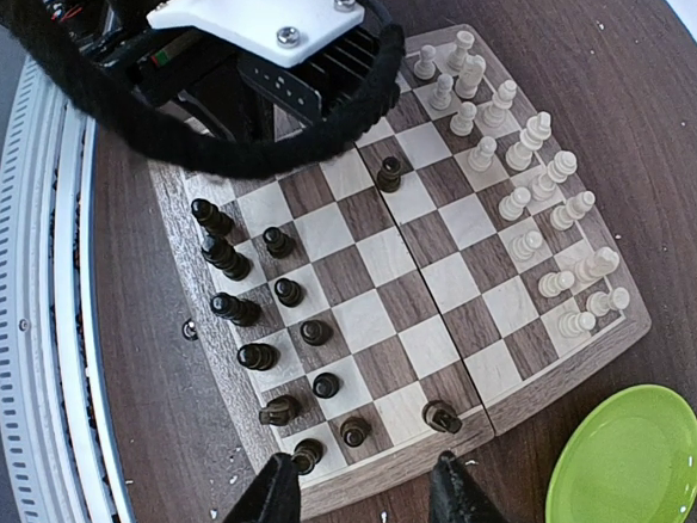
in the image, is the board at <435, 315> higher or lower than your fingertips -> higher
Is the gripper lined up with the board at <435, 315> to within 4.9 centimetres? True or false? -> false
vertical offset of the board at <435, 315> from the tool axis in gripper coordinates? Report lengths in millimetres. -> down 43 millimetres
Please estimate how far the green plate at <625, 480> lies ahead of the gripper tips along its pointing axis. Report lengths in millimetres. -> 75 millimetres
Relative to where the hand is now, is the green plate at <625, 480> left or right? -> right
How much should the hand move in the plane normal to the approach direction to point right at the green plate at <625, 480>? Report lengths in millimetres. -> right 199 millimetres, then down 158 millimetres
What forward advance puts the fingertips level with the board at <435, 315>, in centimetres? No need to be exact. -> 14 centimetres
